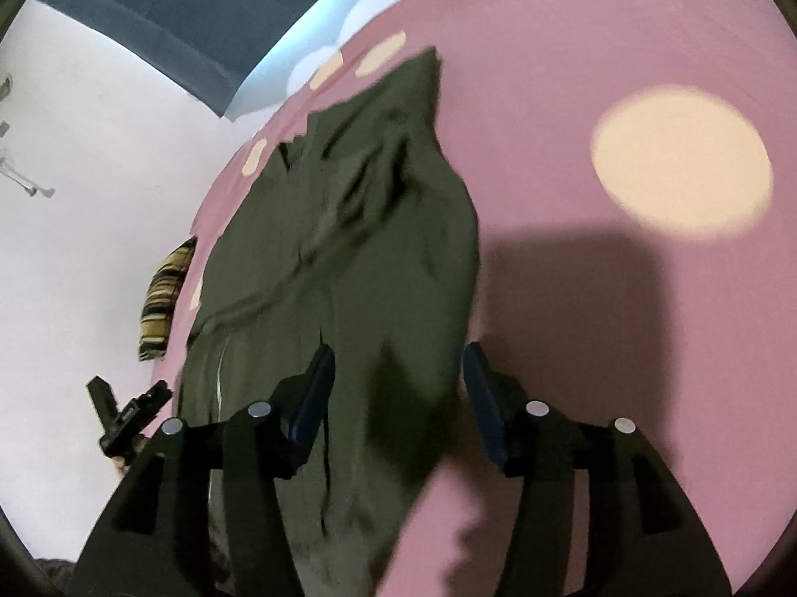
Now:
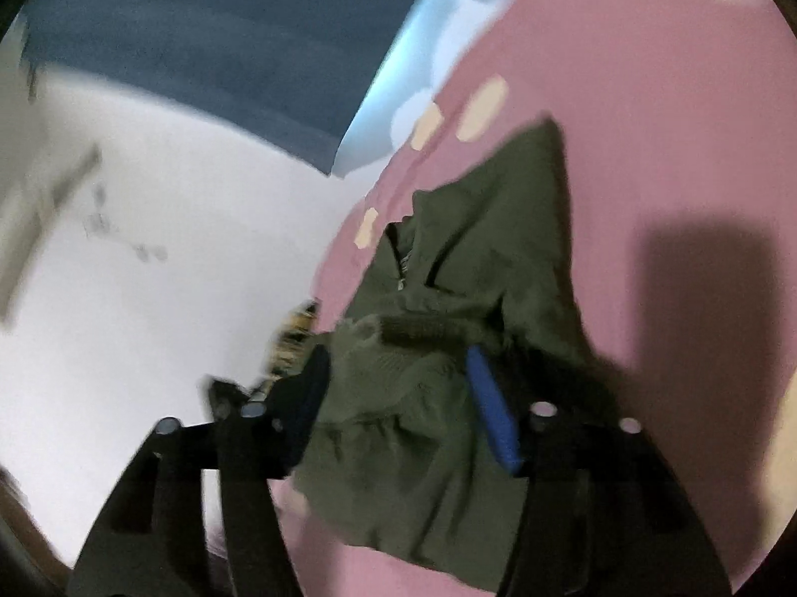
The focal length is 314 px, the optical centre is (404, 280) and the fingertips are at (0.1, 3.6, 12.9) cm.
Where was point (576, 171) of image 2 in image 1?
[447, 89]
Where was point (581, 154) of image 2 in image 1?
[454, 80]
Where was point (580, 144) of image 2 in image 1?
[455, 75]
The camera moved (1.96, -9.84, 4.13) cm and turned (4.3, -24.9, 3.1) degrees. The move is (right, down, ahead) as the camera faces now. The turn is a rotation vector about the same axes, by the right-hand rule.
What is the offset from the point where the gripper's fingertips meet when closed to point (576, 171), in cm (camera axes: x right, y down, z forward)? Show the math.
Same point in image 1: (447, 89)
Lens distortion: too large to triangulate
Depth by eye ≈ 19.4 cm
Right of the camera ≈ 12.6 cm
Down from the camera ≈ -8.0 cm
From the fingertips = (right, down, depth) − fingertips = (12.6, -8.0, 19.4) − (0.1, 3.6, 12.9) = (12.5, -11.6, 6.5) cm
Between the fingers? no
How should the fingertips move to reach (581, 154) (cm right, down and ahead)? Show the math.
Same point in image 1: (454, 80)
Lens distortion: too large to triangulate
Depth by eye ≈ 19.2 cm
Right of the camera ≈ 13.2 cm
Down from the camera ≈ -9.4 cm
From the fingertips = (right, down, depth) − fingertips = (13.2, -9.4, 19.2) − (0.1, 3.6, 12.9) = (13.1, -13.0, 6.3) cm
Between the fingers? no
